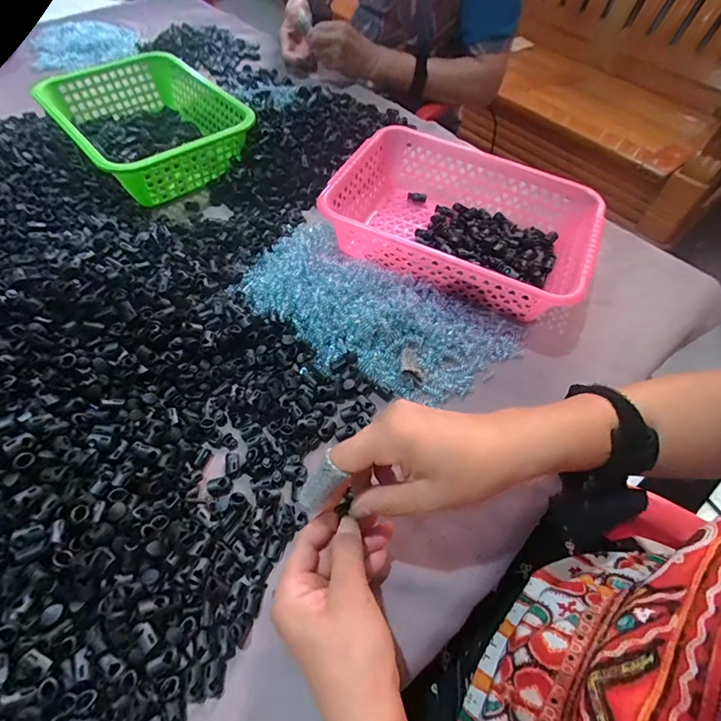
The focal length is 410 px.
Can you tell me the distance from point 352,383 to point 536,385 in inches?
7.82

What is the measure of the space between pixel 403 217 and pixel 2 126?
22.65 inches

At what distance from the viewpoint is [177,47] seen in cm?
85.9

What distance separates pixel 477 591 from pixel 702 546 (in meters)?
0.16

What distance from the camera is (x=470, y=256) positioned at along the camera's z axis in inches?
19.58

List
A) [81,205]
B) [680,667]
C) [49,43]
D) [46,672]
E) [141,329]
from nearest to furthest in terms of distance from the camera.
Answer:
1. [680,667]
2. [46,672]
3. [141,329]
4. [81,205]
5. [49,43]

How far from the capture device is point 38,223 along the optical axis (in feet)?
1.57

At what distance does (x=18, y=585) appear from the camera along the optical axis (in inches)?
10.93

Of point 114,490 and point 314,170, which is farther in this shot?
point 314,170

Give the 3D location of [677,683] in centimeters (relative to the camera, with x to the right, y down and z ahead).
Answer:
(15.3, 15.6, 19.6)

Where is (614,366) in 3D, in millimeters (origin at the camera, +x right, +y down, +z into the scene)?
(283, 7, 452)

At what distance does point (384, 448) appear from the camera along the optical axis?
247mm

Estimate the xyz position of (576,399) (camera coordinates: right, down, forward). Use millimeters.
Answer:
(159, 29, 299)

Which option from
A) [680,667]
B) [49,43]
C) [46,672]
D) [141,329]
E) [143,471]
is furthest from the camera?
[49,43]

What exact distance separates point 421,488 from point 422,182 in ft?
1.59

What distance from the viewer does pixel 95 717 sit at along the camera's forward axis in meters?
0.26

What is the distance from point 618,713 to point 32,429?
423 mm

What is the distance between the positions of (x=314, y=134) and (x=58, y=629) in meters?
0.64

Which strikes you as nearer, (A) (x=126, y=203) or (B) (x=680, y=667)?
(B) (x=680, y=667)

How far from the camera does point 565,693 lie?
0.26 m

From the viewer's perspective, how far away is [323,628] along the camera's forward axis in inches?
9.30

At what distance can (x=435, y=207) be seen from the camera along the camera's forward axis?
23.11 inches

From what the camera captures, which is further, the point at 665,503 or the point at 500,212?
the point at 500,212
